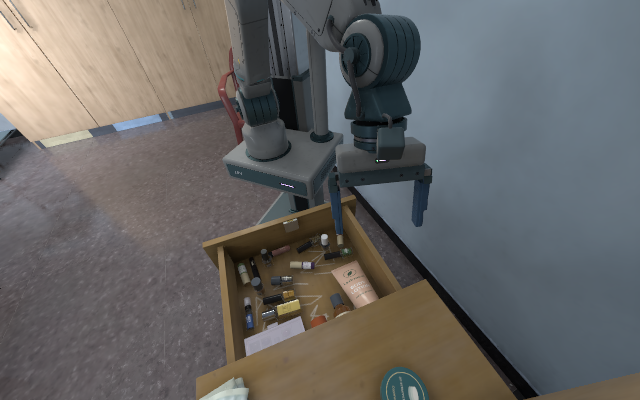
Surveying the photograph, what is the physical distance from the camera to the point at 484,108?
69.9 centimetres

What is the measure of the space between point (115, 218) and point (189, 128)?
4.415 ft

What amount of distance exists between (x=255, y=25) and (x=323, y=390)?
68.2 centimetres

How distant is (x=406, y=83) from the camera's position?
3.089ft

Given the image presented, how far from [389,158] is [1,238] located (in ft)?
8.962

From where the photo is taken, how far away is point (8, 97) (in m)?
2.220

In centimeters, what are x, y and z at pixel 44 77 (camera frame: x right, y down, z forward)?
(-257.8, -114.6, 223.7)

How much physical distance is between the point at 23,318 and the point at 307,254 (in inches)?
66.53

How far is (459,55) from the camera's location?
2.342 ft

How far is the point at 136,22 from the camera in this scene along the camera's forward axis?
2.266 m

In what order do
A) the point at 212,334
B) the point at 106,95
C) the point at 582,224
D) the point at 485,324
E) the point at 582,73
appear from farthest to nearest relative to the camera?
the point at 106,95 > the point at 212,334 > the point at 485,324 > the point at 582,224 > the point at 582,73

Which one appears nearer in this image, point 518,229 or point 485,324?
point 518,229

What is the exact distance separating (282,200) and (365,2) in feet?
3.970

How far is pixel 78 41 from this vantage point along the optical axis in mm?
2187

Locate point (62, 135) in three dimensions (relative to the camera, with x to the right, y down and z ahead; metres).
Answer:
(-2.769, -0.694, 2.571)

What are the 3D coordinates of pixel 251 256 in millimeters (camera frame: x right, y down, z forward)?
(-200, 165, 697)

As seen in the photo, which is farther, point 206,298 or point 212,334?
point 206,298

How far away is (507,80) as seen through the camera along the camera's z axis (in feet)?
2.039

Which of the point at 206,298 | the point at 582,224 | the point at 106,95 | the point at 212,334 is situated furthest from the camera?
the point at 106,95

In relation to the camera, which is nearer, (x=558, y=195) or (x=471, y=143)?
(x=558, y=195)

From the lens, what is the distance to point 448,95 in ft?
2.597

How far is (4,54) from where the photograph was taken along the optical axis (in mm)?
2055

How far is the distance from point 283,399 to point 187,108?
130.03 inches
